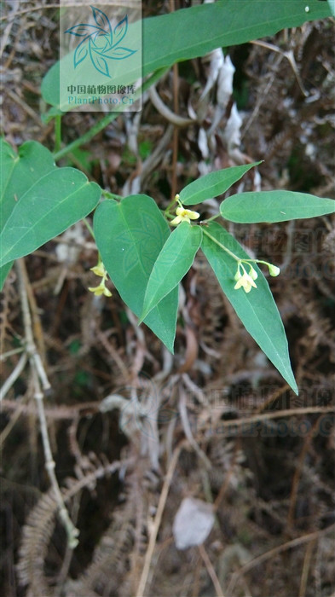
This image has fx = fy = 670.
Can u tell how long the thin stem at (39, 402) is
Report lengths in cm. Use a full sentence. At full length, the thin stem at (39, 402) measures close to 15.7 centimetres.
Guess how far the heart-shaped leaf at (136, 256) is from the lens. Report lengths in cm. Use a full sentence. The heart-shaped leaf at (136, 256) lies at roughly 24.3 centimetres from the camera.
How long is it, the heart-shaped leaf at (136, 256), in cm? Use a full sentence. The span of the heart-shaped leaf at (136, 256) along its longest direction is 5.8 centimetres.
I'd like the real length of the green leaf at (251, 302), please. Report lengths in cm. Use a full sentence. Physically, the green leaf at (251, 302) is about 6.7 centimetres in length.
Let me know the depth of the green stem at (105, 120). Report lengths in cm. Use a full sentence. From where the picture was taken, the green stem at (105, 120) is about 30.4 centimetres away.
